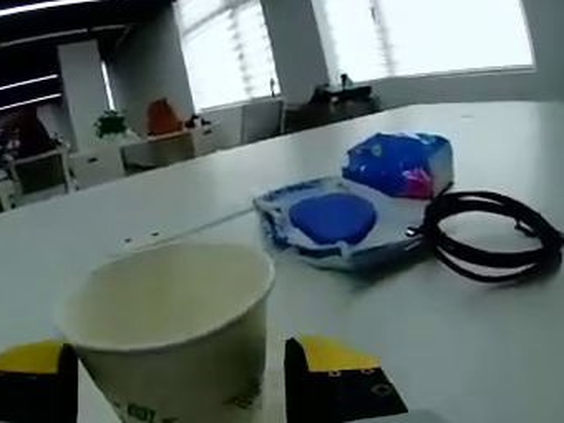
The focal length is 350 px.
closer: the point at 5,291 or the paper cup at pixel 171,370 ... paper cup at pixel 171,370
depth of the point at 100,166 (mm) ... 2336
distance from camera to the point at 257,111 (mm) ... 2698
